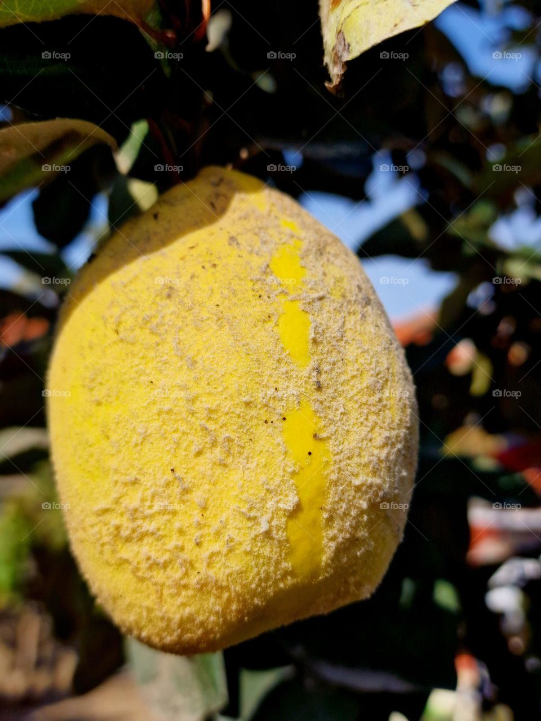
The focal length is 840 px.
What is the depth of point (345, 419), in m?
0.17
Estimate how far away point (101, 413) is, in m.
0.17
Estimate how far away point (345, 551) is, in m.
0.17
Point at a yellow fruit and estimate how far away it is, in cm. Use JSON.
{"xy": [228, 419], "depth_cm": 16.6}
